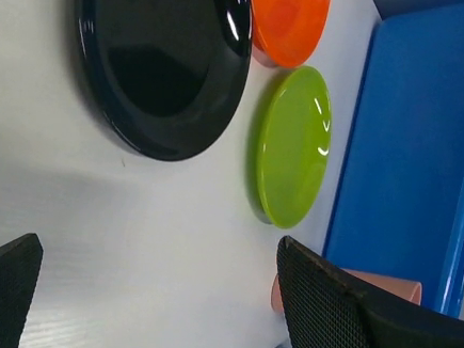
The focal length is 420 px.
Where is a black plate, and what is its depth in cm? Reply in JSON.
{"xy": [164, 5], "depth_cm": 23.7}
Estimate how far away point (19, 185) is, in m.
0.19
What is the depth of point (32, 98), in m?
0.19
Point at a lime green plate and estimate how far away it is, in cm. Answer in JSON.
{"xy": [294, 138], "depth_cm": 40.4}
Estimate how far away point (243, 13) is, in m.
0.28
